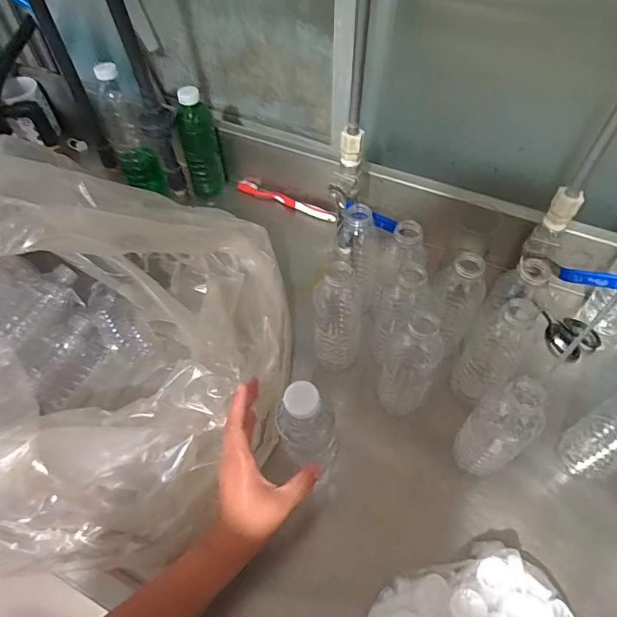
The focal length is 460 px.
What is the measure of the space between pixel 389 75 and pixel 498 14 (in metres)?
0.164

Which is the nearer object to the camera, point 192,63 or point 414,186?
point 414,186

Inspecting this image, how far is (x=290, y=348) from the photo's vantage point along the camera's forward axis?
60.8cm

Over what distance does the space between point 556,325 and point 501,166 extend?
0.775 feet

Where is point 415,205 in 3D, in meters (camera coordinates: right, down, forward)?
(0.152, -0.147, 0.658)

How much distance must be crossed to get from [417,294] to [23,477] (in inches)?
17.21

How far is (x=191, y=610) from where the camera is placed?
38.7cm

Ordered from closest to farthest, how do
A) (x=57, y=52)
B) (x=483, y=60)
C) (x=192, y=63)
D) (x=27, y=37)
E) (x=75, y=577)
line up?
(x=75, y=577) < (x=483, y=60) < (x=57, y=52) < (x=192, y=63) < (x=27, y=37)

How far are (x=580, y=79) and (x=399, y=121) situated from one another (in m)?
0.235

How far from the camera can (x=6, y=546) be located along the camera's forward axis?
0.477 meters

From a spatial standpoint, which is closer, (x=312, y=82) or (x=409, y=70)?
(x=409, y=70)

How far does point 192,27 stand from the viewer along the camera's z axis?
31.18 inches

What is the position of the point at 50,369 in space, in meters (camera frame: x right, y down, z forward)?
(-0.359, 0.085, 0.642)

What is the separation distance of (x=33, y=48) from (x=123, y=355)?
80.2 cm

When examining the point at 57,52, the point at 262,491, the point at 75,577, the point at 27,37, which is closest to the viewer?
the point at 262,491

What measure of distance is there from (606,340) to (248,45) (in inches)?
27.95

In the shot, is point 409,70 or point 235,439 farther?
point 409,70

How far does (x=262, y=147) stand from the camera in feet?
2.455

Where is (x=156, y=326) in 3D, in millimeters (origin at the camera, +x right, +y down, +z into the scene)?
(-204, 25, 621)

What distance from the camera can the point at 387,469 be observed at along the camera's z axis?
591 millimetres

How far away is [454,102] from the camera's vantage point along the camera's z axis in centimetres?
64.9

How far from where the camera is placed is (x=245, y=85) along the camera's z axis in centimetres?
81.6

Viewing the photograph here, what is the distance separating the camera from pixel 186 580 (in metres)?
0.384
